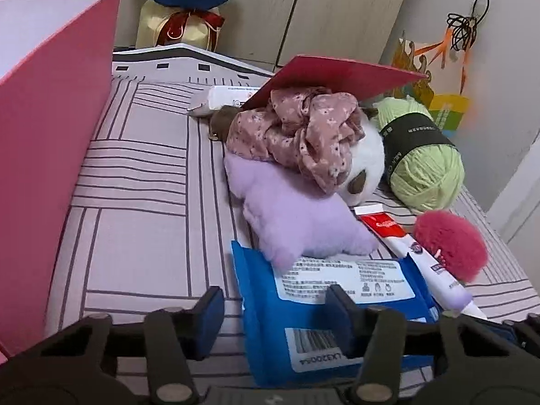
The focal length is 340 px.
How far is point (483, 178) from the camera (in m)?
0.638
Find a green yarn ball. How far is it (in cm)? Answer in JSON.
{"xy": [426, 178], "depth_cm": 26.8}
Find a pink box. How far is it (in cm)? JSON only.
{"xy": [7, 75], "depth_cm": 7.5}
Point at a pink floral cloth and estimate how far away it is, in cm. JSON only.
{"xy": [307, 129], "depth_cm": 16.9}
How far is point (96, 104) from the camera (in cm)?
23.4
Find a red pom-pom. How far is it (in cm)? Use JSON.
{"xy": [446, 232], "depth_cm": 23.1}
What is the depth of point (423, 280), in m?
0.205
